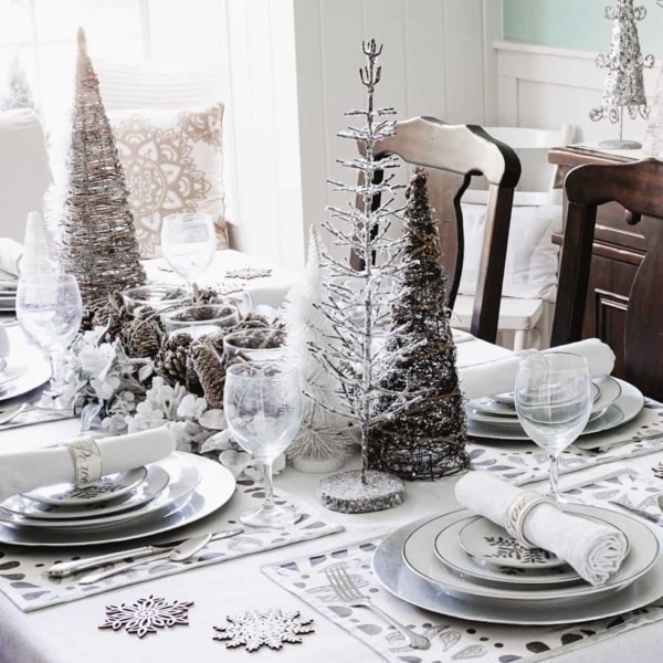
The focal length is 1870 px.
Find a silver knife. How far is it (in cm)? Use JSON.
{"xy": [126, 554], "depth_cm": 216.9}
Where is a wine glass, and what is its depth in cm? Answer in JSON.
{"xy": [263, 425], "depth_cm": 220.0}
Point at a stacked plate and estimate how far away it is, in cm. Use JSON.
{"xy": [600, 419], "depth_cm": 255.0}
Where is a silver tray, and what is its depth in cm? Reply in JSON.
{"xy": [598, 424], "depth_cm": 252.6}
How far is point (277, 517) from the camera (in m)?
2.26
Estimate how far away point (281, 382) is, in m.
2.20
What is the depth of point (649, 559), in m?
2.01
